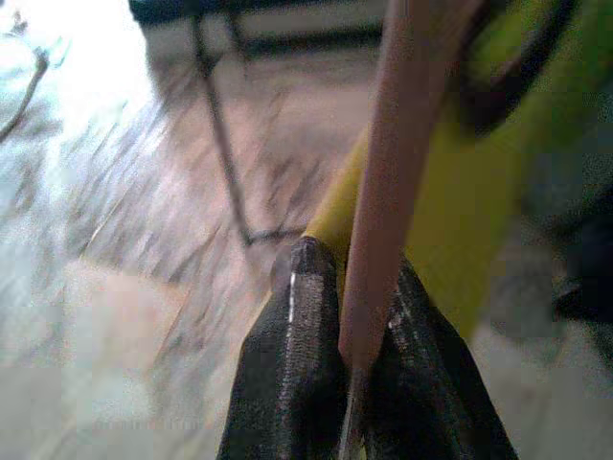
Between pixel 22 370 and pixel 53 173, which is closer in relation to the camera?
pixel 22 370

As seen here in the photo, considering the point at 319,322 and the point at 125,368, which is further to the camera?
the point at 125,368

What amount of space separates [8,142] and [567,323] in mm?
1546

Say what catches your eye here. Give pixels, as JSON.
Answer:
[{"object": "pink hanger", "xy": [388, 193]}]

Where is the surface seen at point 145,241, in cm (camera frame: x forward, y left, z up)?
(93.2, 38.9, -3.5)

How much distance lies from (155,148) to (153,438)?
74.5 centimetres

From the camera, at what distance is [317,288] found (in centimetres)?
6.8

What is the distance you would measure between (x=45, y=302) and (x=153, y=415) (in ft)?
1.236

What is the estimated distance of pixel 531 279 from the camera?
848 mm

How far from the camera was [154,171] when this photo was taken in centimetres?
105.5

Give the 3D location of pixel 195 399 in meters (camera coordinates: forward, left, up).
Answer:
(0.733, 0.210, -0.326)

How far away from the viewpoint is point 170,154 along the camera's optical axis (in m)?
1.087

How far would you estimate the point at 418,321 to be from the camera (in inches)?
2.49

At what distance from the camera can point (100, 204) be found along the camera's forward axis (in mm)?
1001

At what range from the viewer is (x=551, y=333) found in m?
0.817

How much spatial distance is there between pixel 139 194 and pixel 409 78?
41.76 inches

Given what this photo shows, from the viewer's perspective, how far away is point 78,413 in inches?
29.13

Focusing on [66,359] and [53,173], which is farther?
[53,173]
